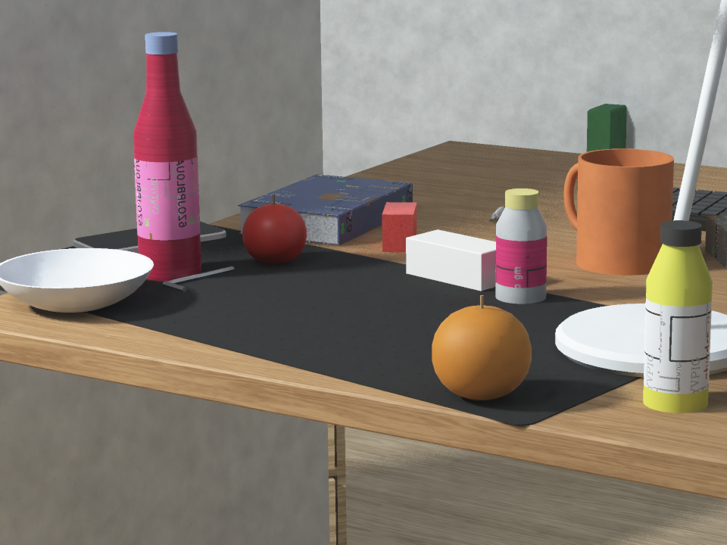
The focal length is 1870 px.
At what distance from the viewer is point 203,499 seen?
8.001 ft

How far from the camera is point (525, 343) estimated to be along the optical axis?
4.628ft

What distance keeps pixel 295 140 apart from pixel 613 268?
82.5cm

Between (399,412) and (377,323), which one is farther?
(377,323)

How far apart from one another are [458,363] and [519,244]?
302 millimetres

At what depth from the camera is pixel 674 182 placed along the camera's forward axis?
2192 mm

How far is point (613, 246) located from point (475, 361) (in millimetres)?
430

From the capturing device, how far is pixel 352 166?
14.262 ft

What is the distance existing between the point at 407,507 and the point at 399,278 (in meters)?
1.926

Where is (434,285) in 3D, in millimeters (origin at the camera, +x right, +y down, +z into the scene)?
(66, 12, 1754)

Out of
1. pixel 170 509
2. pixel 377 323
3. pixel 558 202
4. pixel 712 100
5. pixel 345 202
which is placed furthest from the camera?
pixel 170 509

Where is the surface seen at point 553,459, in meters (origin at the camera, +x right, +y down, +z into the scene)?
(0.139, 0.137, 1.370)

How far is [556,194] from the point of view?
7.007 ft

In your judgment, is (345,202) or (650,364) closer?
(650,364)

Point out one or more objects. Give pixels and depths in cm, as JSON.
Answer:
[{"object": "box", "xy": [452, 259], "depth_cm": 174.9}, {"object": "hex key", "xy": [195, 277], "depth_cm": 178.3}]

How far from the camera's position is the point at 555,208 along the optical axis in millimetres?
2068

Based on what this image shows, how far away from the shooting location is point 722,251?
1.817 meters

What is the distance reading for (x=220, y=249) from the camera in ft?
6.236
